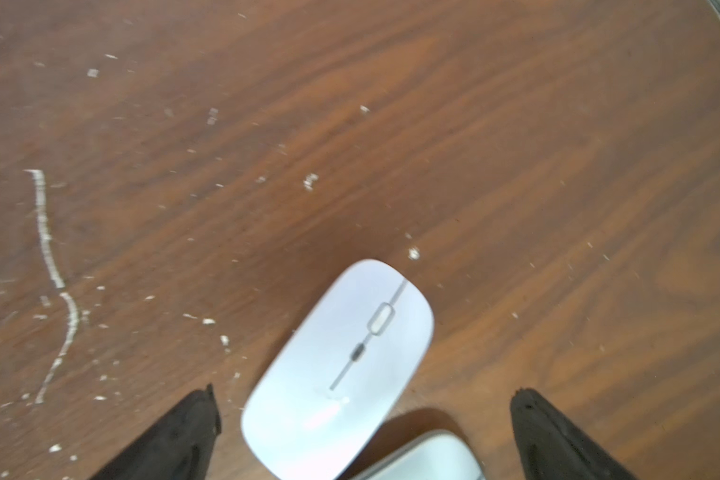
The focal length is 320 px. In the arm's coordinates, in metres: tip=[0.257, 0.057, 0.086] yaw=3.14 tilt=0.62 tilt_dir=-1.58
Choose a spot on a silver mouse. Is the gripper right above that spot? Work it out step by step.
Silver mouse: at (413, 479)
Where the gripper would land: (357, 364)
Gap right in the image ≈ 0.027 m
Gap up in the image ≈ -0.048 m
Image right, in the arm's axes = (cos(yaw), sin(yaw)) = (cos(3.14), sin(3.14)) = (-1.000, 0.002)
Image up, in the arm's axes = (-sin(yaw), cos(yaw)) = (-0.002, -1.000)
Move = gap right × image right + gap up × image up = 0.027 × (-1.000, 0.002) + (-0.048) × (-0.002, -1.000) = (-0.027, 0.048) m
Target = tip + move = (0.257, 0.057) + (-0.027, 0.048) = (0.230, 0.105) m
Length of the move = √((-0.027)² + 0.048²) = 0.055 m
Lined up (within 0.02 m)? 0.055 ≥ 0.02, so no
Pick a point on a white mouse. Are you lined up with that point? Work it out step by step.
White mouse: at (335, 371)
Where the gripper would land: (357, 364)
Gap right in the image ≈ -0.011 m
Gap up in the image ≈ -0.002 m
Image right, in the arm's axes = (cos(yaw), sin(yaw)) = (cos(3.14), sin(3.14)) = (-1.000, 0.002)
Image up, in the arm's axes = (-sin(yaw), cos(yaw)) = (-0.002, -1.000)
Move = gap right × image right + gap up × image up = -0.011 × (-1.000, 0.002) + (-0.002) × (-0.002, -1.000) = (0.011, 0.002) m
Target = tip + move = (0.257, 0.057) + (0.011, 0.002) = (0.268, 0.059) m
Length of the move = √(0.011² + 0.002²) = 0.011 m
Lined up (within 0.02 m)? 0.011 < 0.02, so yes
